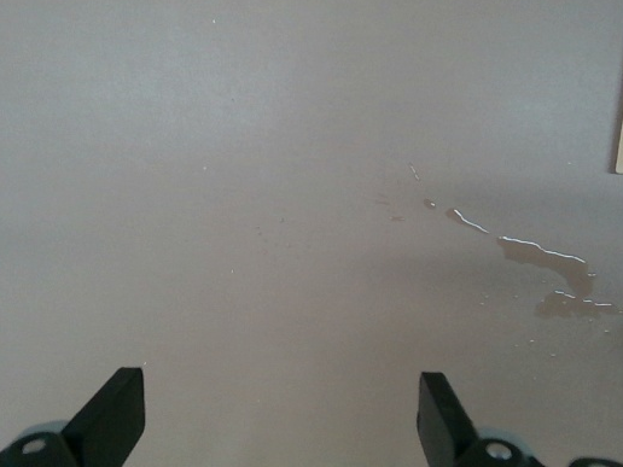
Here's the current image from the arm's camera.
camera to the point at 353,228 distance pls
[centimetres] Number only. 59.9
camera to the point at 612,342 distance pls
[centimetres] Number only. 61.0
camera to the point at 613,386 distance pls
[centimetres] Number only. 62.3
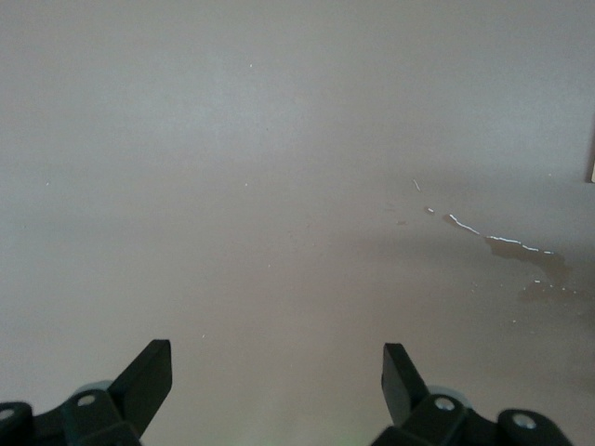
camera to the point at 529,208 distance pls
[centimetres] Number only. 53.3
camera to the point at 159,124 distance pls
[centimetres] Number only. 57.0
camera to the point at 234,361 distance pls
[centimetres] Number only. 65.0
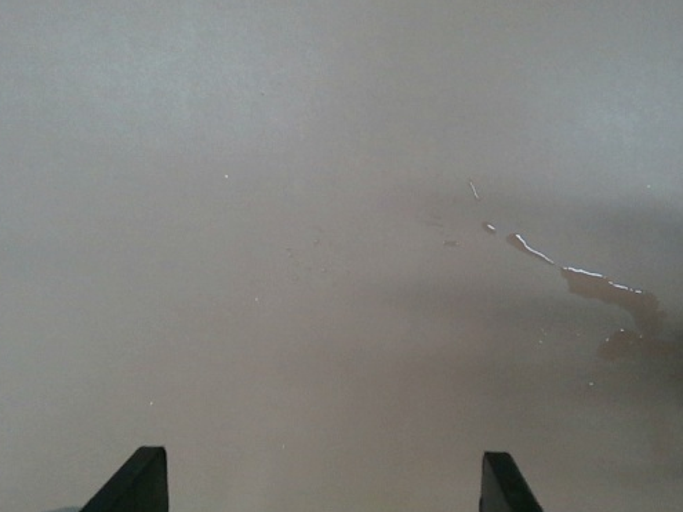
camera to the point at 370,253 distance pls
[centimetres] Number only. 59.0
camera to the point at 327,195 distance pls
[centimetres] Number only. 57.7
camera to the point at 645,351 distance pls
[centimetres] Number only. 60.6
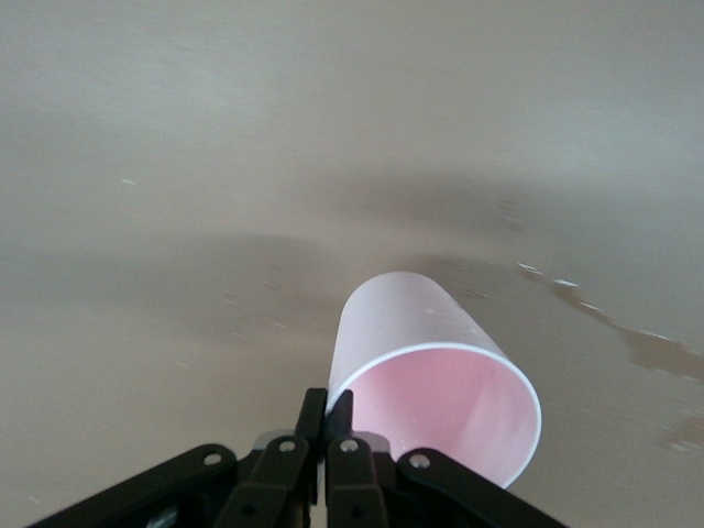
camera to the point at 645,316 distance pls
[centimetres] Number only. 32.9
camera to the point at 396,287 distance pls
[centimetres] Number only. 20.8
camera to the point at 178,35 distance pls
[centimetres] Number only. 26.4
